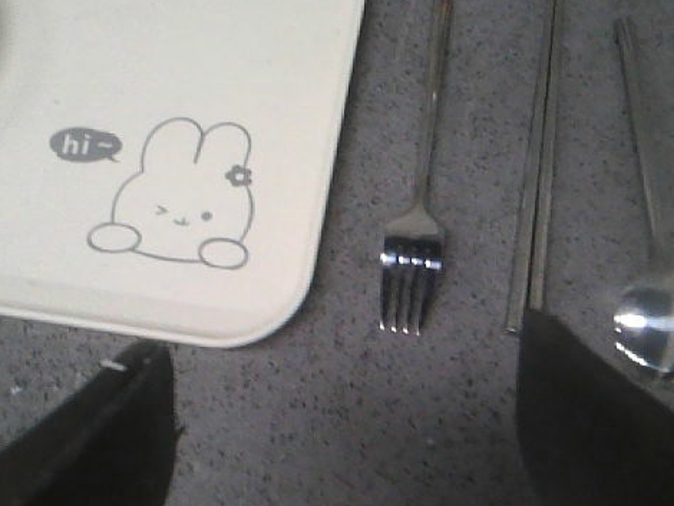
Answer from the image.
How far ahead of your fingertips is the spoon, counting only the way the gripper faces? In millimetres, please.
The spoon is 152 millimetres ahead.
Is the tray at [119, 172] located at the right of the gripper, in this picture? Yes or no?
no
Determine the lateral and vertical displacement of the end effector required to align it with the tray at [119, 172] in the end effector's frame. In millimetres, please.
Go 100 millimetres to the left and 30 millimetres down.
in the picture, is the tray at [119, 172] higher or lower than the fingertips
In the picture, the tray at [119, 172] appears higher than the fingertips.
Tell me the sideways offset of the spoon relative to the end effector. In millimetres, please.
Just about 126 millimetres to the right.
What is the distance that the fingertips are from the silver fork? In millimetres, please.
I estimate 183 millimetres.
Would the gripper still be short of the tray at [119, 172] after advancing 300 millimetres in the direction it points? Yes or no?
no
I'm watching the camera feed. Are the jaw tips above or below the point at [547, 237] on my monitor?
The jaw tips appear below the point at [547, 237] in the camera image.
